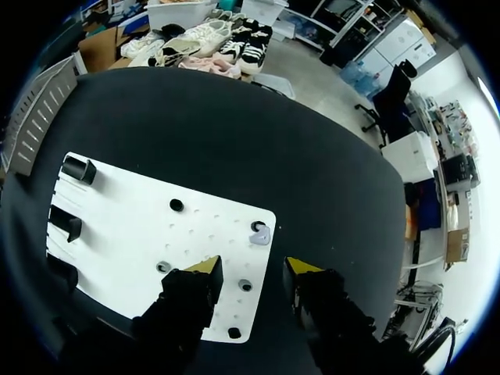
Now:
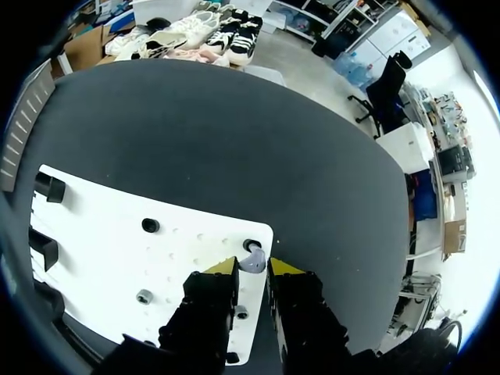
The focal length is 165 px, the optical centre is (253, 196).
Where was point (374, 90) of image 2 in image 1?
[380, 99]
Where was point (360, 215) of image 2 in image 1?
[354, 212]
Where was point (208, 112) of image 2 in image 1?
[226, 119]
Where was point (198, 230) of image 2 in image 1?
[215, 212]
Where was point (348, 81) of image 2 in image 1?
[355, 90]
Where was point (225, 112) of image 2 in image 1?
[239, 120]
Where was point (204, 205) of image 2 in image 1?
[220, 193]
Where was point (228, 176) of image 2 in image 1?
[241, 171]
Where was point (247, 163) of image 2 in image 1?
[256, 162]
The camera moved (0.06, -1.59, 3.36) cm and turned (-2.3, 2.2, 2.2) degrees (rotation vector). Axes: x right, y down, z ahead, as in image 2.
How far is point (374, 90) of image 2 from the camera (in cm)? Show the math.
Same point in image 1: (380, 99)
Lens distortion: too large to triangulate
Depth by eye ≈ 121.0 cm
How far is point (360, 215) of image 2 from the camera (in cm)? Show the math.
Same point in image 1: (354, 212)
Lens distortion: too large to triangulate
Depth by eye ≈ 19.4 cm
